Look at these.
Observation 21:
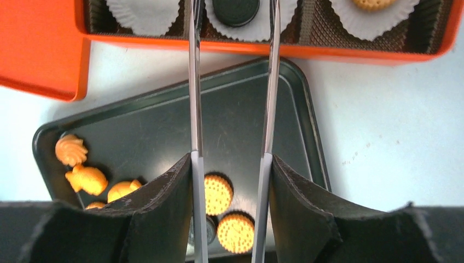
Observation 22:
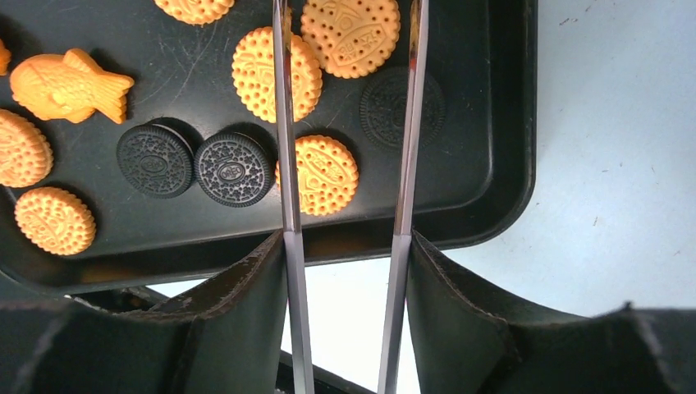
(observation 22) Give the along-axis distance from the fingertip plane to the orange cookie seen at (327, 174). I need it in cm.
5.7

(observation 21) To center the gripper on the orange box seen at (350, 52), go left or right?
right

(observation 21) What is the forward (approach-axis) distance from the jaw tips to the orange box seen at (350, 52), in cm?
8.6

